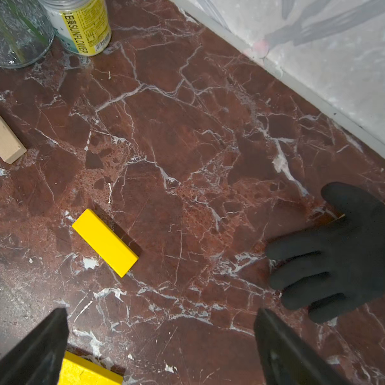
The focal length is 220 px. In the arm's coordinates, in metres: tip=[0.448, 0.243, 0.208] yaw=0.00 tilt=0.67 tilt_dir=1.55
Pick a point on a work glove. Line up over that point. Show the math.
Work glove: pixel (342, 254)
Going straight down, the gripper lands at: (158, 266)
Error right in the picture ≈ 0.226 m
Error up in the picture ≈ 0.018 m
Picture right, in the arm's axes = (cos(yaw), sin(yaw)) = (cos(0.00), sin(0.00)) = (1.000, 0.000)
Picture up, in the arm's axes = (-sin(yaw), cos(yaw)) = (0.000, 1.000)
Move = error right * picture right + error up * picture up = 0.226 * (1.000, 0.000) + 0.018 * (0.000, 1.000) = (0.226, 0.018) m
Goal = tip + move = (0.448, 0.243) + (0.226, 0.018) = (0.674, 0.261) m
Distance to move = sqrt(0.226^2 + 0.018^2) = 0.227 m
Already lined up (within 0.02 m)? 0.227 >= 0.02, so no
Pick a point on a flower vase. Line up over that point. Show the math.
Flower vase: pixel (5, 32)
Going straight down, the gripper lands at: (158, 266)
Error right in the picture ≈ -0.201 m
Error up in the picture ≈ 0.273 m
Picture right, in the arm's axes = (cos(yaw), sin(yaw)) = (cos(0.00), sin(0.00)) = (1.000, 0.000)
Picture up, in the arm's axes = (-sin(yaw), cos(yaw)) = (0.000, 1.000)
Move = error right * picture right + error up * picture up = -0.201 * (1.000, 0.000) + 0.273 * (0.000, 1.000) = (-0.201, 0.273) m
Goal = tip + move = (0.448, 0.243) + (-0.201, 0.273) = (0.247, 0.516) m
Distance to move = sqrt((-0.201)^2 + 0.273^2) = 0.339 m
Already lined up (within 0.02 m)? 0.339 >= 0.02, so no
